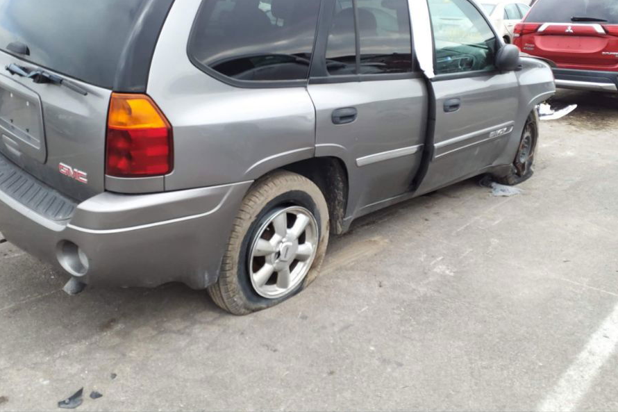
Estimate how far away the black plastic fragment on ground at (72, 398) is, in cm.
248.8
